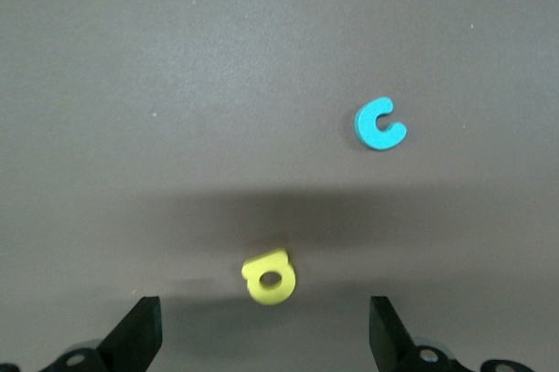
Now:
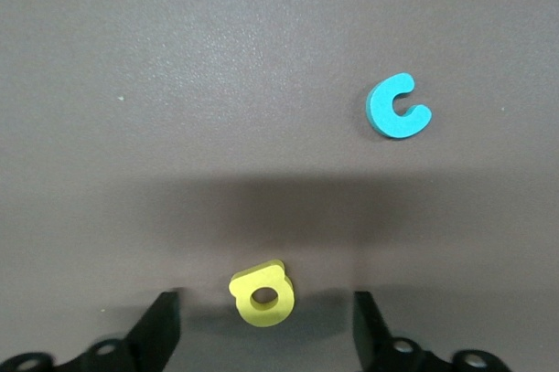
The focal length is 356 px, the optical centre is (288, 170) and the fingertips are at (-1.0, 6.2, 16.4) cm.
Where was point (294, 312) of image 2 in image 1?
[295, 292]
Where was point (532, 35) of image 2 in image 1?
[486, 68]
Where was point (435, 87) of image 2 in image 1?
[409, 108]
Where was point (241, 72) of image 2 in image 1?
[253, 94]
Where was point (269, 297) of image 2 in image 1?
[275, 280]
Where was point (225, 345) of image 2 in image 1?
[236, 322]
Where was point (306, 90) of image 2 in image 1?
[305, 109]
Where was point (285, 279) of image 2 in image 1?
[288, 264]
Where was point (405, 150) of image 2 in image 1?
[386, 159]
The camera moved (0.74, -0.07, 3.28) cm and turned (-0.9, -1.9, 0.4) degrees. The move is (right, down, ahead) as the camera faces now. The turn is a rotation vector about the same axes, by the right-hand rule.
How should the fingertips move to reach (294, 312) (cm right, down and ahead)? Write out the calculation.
In image 1: (295, 292)
Lens distortion: small
Without the rotation = (295, 292) rotated by (0.9, 1.9, -0.4) degrees = (308, 286)
Parallax in y = 286 - 312 = -26 px
Pixels from centre = 286 - 170 = 116 px
Depth = (focal length × move down - pixels from centre × move ahead) / parallax = (356 × (-0.07) - 116 × 3.28) / (-26) = (-24.92 - 380.48) / (-26) = -405.4 / (-26) = 15.6 cm
Right of the camera = (x - centre x) × depth / focal length = (294 - 288) × 15.6 / 356 = 0.3 cm
Down from the camera = (y - centre y) × depth / focal length = (312 - 170) × 15.6 / 356 = 6.2 cm
Offset = (right, down, depth) - fingertips = (0.3, 6.2, 15.6) - (-1.0, 6.2, 16.4) = (1.3, 0.0, -0.8) cm
Between the fingers? yes
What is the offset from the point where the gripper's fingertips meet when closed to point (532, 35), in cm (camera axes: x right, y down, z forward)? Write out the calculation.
In image 1: (486, 68)
Lens distortion: small
Without the rotation = (486, 68) rotated by (0.9, 1.9, -0.4) degrees = (502, 58)
Parallax in x = 502 - 532 = -30 px
Pixels from centre = 502 - 288 = 214 px
Depth = (focal length × move right - pixels from centre × move ahead) / parallax = (356 × 0.74 - 214 × 3.28) / (-30) = (263.44 - 701.92) / (-30) = -438.48 / (-30) = 14.6 cm
Right of the camera = (x - centre x) × depth / focal length = (532 - 288) × 14.6 / 356 = 10.0 cm
Down from the camera = (y - centre y) × depth / focal length = (35 - 170) × 14.6 / 356 = -5.5 cm
Offset = (right, down, depth) - fingertips = (10.0, -5.5, 14.6) - (-1.0, 6.2, 16.4) = (11.0, -11.7, -1.8) cm
Between the fingers? no
